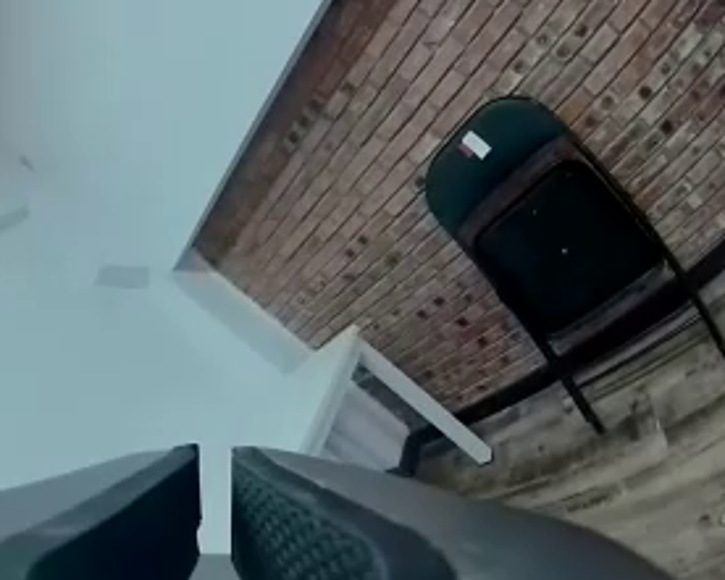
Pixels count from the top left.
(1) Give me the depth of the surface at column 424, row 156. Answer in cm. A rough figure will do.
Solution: 117
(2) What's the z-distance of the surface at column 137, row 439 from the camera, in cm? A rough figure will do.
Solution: 111
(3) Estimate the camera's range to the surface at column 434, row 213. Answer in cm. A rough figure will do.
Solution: 121
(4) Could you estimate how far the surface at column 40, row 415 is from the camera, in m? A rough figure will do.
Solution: 0.93
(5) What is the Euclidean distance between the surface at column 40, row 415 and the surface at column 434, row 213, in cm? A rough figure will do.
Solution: 136
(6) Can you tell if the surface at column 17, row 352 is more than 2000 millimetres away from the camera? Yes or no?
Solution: no
